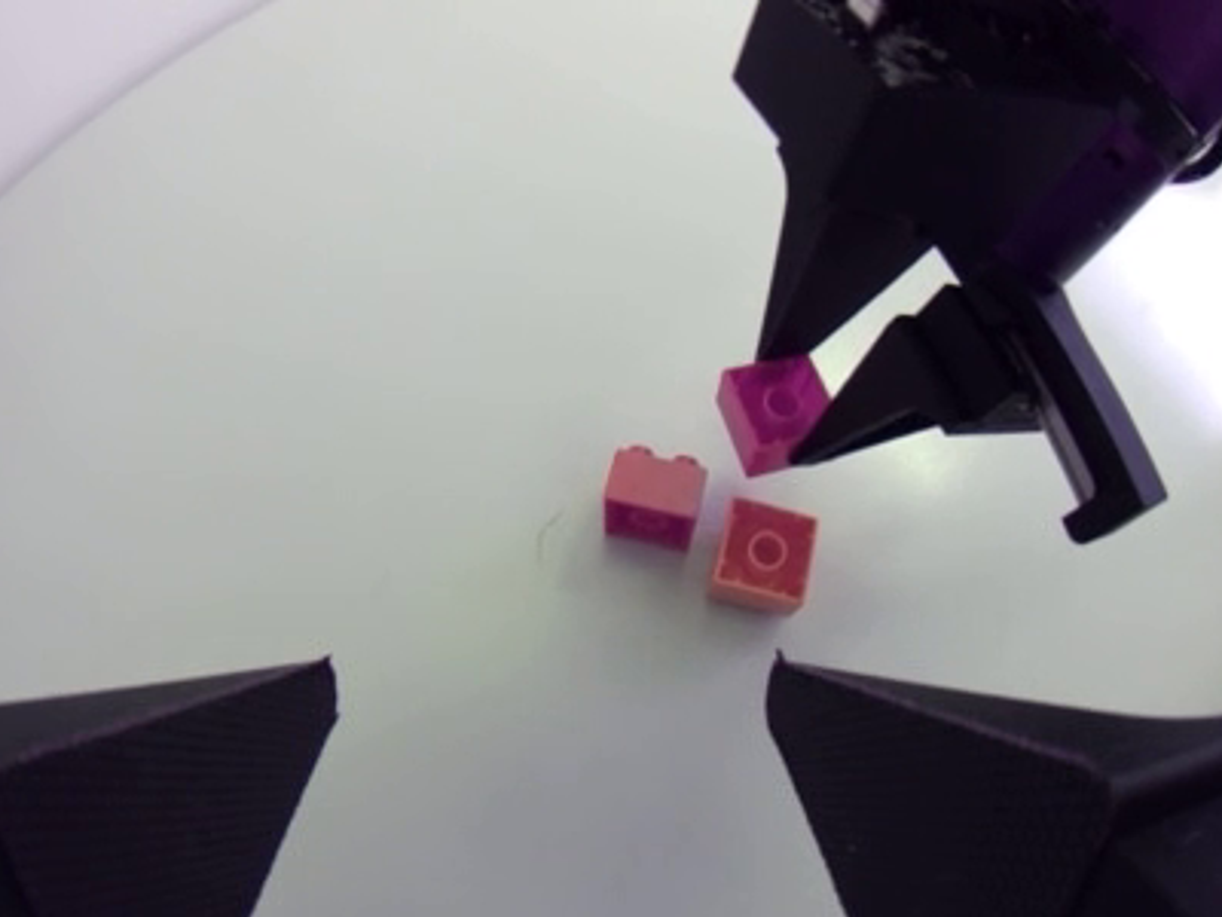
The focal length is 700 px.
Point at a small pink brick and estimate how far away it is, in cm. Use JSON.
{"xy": [771, 392], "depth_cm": 21.1}
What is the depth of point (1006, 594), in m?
0.226
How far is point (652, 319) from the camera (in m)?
0.289
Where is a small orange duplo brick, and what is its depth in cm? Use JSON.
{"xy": [765, 560], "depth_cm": 22.8}
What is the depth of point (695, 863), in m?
0.204
